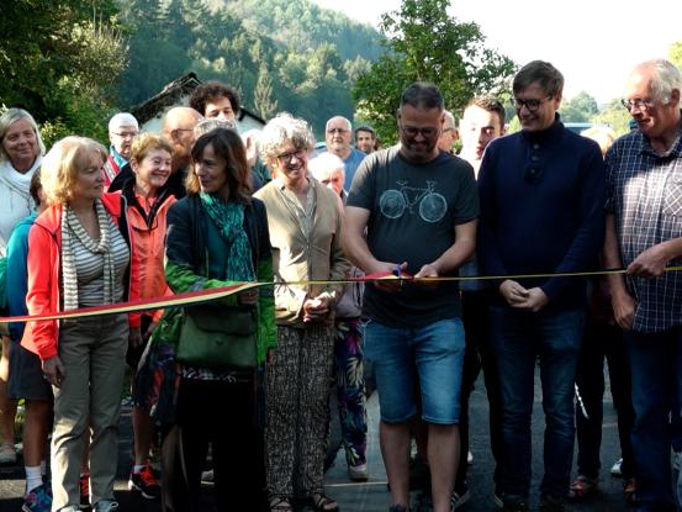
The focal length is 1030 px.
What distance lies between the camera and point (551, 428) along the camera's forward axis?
5.39 metres

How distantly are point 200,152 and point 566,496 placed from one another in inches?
103

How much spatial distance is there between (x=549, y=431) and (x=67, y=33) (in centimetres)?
2291

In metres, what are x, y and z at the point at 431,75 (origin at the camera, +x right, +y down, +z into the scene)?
(3.29, -6.58, 37.71)

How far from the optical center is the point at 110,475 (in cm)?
551

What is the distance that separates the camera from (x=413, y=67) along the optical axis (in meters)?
37.6

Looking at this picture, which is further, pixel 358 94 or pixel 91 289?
pixel 358 94

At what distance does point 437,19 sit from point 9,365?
33.6 meters

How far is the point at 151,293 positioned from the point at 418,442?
1.78 meters

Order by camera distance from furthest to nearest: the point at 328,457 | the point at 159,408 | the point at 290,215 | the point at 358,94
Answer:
1. the point at 358,94
2. the point at 328,457
3. the point at 290,215
4. the point at 159,408

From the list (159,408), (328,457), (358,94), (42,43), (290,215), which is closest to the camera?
(159,408)

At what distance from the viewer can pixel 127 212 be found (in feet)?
19.1

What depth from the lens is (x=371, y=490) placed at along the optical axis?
20.6 ft

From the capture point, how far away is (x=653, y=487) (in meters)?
5.17

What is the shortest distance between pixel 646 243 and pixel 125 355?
9.01 ft

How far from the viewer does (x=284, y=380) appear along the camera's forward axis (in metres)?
5.83

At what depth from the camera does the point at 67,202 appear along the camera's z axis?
5260mm

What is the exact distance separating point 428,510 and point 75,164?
267cm

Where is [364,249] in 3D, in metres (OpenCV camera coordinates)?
(0.12, -0.03, 5.30)

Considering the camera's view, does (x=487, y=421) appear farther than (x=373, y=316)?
Yes

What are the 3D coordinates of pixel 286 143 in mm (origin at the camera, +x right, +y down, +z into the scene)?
(-301, -623, 5736)

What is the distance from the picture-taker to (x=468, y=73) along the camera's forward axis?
126 feet

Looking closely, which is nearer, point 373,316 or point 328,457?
point 373,316
